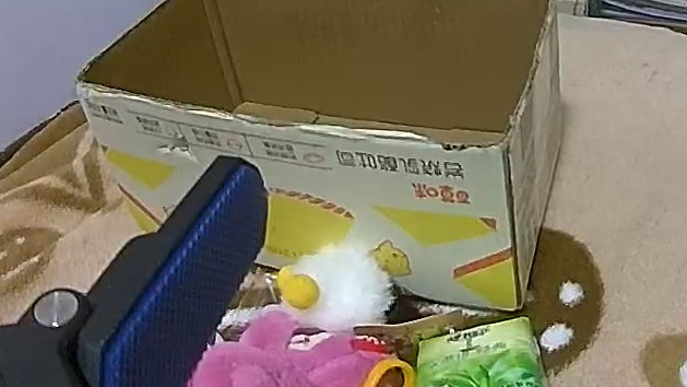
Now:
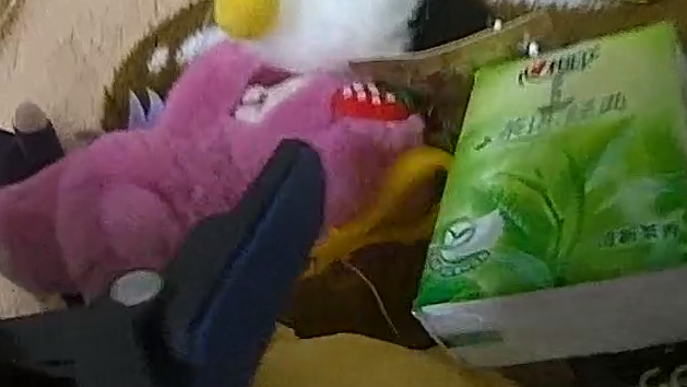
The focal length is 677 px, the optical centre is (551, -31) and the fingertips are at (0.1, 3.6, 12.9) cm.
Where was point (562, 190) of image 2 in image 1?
[478, 376]
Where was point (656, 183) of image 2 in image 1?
[523, 371]
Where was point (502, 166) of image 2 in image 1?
[446, 371]
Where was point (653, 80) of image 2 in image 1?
[519, 337]
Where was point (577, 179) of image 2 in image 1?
[484, 371]
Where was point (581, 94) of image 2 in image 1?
[482, 343]
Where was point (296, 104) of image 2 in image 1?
[330, 343]
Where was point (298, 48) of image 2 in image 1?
[326, 317]
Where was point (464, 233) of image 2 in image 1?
out of view
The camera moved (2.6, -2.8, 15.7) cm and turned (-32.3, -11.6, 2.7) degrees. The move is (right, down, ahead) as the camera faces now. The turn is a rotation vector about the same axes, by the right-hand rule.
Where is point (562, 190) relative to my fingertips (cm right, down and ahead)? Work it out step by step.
Same point in image 1: (478, 376)
Lens distortion: too large to triangulate
Depth by eye: about 11.8 cm
Right of the camera = (x - centre x) * depth / focal length = (562 - 551) * 11.8 / 677 = 0.2 cm
Down from the camera = (y - centre y) * depth / focal length = (190 - (-31)) * 11.8 / 677 = 3.9 cm
Offset = (right, down, depth) - fingertips = (0.2, 3.9, 11.8) - (0.1, 3.6, 12.9) = (0.1, 0.3, -1.1) cm
Between the fingers? yes
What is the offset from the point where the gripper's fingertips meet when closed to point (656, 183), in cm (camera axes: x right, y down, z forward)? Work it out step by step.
Same point in image 1: (523, 371)
Lens distortion: too large to triangulate
Depth by eye: about 11.3 cm
Right of the camera = (x - centre x) * depth / focal length = (656 - 551) * 11.3 / 677 = 1.8 cm
Down from the camera = (y - centre y) * depth / focal length = (183 - (-31)) * 11.3 / 677 = 3.6 cm
Offset = (right, down, depth) - fingertips = (1.8, 3.6, 11.3) - (0.1, 3.6, 12.9) = (1.7, 0.0, -1.6) cm
Between the fingers? yes
